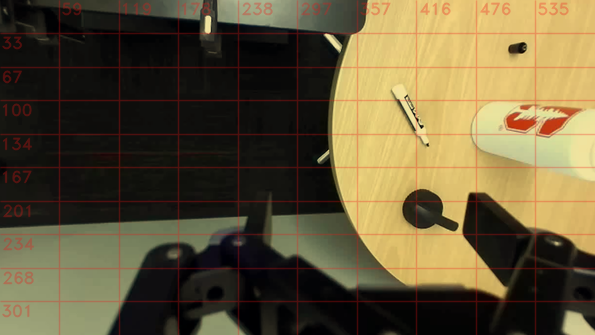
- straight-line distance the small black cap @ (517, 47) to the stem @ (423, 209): 12.2in
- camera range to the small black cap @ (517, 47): 23.5in
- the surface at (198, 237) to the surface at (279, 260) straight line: 40.4in
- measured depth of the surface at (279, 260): 3.9in
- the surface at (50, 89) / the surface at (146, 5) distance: 37.7in
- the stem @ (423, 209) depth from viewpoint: 23.4in
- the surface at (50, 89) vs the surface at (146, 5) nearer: the surface at (146, 5)
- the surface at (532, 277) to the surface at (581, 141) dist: 18.5in
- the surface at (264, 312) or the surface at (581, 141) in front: the surface at (264, 312)
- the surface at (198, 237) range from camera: 42.0in
